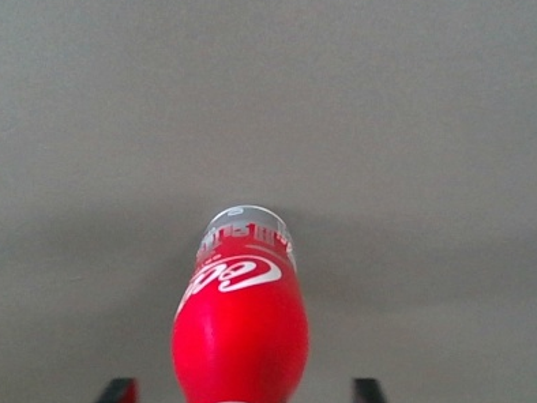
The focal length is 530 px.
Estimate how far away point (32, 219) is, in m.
0.287
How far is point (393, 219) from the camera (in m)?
0.293
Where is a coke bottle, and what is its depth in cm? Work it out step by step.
Location: (239, 343)
Endpoints: (176, 374), (301, 374)
Size in the image = 301 - 176 = 125 px
Physical size: about 3.8 cm
Depth = focal length * physical size / size in the image = 530 * 3.8 / 125 = 16.1 cm
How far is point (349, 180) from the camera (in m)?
0.287
